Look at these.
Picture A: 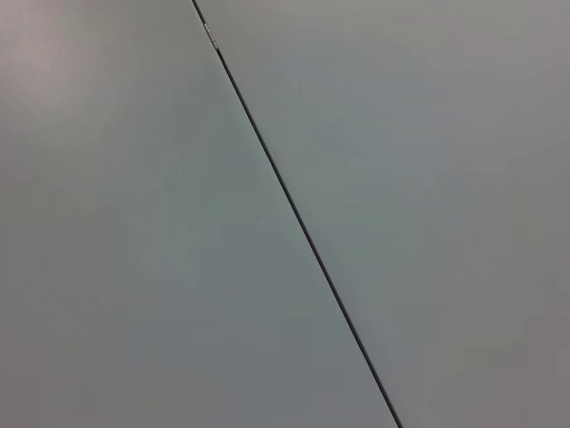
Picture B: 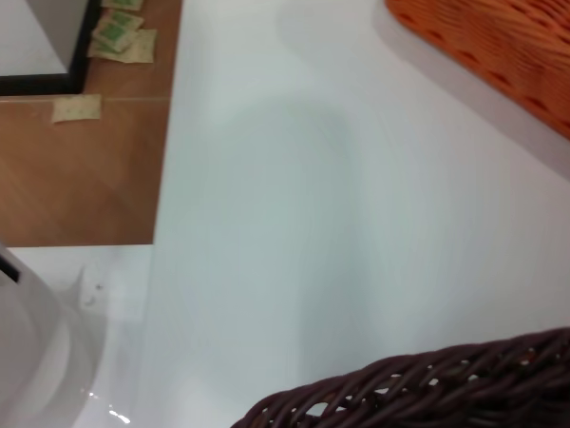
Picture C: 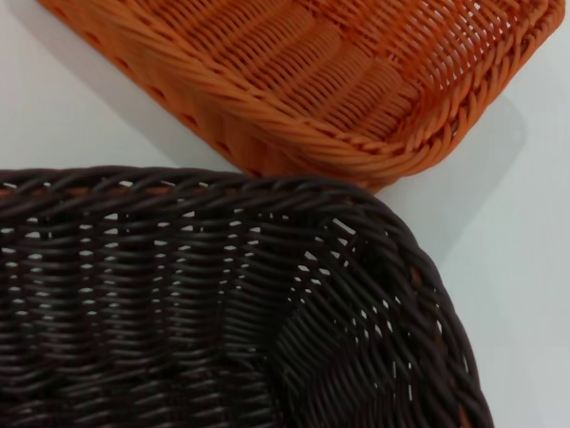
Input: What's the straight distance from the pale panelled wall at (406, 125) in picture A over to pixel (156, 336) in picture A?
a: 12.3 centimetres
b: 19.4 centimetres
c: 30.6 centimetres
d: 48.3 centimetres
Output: c
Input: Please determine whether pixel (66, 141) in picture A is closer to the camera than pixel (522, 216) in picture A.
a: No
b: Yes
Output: a
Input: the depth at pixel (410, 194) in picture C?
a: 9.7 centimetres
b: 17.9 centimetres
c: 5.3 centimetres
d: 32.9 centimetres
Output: d
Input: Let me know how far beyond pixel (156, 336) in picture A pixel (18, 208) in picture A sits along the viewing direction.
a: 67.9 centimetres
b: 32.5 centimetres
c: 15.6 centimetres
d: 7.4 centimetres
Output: d
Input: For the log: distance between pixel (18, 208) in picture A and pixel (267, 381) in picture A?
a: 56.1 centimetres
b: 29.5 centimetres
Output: b
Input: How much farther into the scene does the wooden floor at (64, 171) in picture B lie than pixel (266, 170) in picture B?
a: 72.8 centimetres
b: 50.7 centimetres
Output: b
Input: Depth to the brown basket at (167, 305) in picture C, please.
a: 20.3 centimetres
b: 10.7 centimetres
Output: a
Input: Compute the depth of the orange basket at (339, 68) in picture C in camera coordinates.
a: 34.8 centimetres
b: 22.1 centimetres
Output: a
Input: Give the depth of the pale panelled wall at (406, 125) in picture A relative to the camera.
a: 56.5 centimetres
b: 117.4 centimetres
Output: a
